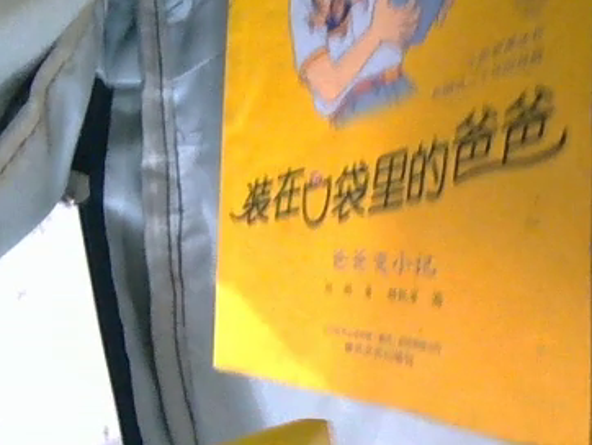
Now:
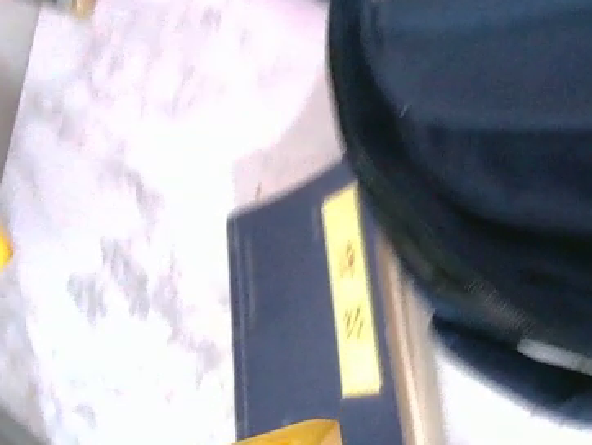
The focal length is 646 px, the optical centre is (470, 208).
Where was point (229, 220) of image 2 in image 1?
out of view
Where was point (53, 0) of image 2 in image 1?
out of view
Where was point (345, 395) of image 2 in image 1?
out of view
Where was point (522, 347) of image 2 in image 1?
out of view
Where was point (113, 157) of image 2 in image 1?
out of view
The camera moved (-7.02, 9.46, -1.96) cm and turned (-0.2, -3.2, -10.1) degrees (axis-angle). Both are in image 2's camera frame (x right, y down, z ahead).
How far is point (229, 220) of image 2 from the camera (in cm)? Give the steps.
Match in image 1: out of view, so can't triangulate
Depth by eye ≈ 37.2 cm
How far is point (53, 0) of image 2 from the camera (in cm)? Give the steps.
Match in image 1: out of view, so can't triangulate
Depth by eye ≈ 50.4 cm
